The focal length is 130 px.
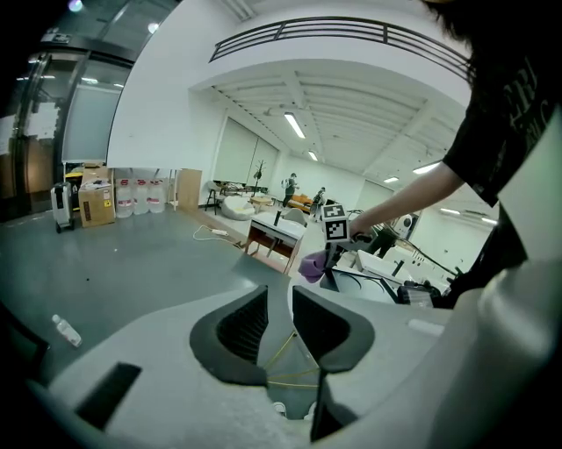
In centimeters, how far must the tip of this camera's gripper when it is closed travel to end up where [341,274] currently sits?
37.3

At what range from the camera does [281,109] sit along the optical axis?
2420 millimetres

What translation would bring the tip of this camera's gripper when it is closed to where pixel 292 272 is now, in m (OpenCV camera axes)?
(0.165, 0.731, 1.835)

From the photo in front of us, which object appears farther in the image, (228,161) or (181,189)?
(228,161)

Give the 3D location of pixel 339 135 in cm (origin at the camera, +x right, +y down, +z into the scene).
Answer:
(153.5, -228.1, 300.3)

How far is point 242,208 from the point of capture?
3539 millimetres

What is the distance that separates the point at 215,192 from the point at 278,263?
92.22 inches

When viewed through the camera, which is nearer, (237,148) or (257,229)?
(257,229)

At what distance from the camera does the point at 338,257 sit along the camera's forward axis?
14.22 inches

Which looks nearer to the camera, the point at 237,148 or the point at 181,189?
the point at 181,189

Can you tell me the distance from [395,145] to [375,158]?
4.831ft

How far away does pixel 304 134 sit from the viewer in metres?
3.11

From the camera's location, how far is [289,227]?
1485 mm

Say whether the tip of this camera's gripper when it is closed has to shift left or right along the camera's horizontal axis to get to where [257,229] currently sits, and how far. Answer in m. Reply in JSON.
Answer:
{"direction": "left", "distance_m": 0.303}

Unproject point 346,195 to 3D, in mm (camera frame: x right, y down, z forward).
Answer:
(2452, -953, 4682)

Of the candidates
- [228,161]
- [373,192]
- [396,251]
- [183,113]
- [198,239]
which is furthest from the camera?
[373,192]

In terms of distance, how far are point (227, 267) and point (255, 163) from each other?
14.864ft

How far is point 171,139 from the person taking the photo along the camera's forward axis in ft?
6.14

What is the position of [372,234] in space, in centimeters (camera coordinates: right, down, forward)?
(25.6, 3.8, 33.0)

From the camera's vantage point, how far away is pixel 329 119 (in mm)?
2448

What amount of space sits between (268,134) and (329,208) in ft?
17.28

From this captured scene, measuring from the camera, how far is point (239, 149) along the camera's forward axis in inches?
149.68

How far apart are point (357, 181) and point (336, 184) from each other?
81.6 cm

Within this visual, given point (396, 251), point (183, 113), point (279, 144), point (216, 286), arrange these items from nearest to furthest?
point (216, 286) < point (183, 113) < point (396, 251) < point (279, 144)

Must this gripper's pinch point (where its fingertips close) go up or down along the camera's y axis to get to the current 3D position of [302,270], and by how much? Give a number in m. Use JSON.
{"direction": "down", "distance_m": 0.101}

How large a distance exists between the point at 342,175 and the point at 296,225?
13.463 ft

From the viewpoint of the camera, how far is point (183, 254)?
116.9 centimetres
